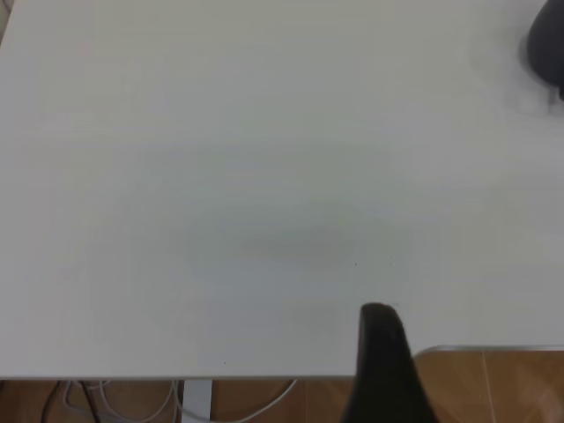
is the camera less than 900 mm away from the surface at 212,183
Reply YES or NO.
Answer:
YES
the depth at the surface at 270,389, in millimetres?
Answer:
1241 mm
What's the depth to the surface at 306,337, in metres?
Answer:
0.465 m
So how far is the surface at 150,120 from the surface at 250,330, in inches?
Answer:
9.6 in
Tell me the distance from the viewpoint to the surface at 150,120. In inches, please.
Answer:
22.0 in
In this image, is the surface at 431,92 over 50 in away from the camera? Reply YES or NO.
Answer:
NO
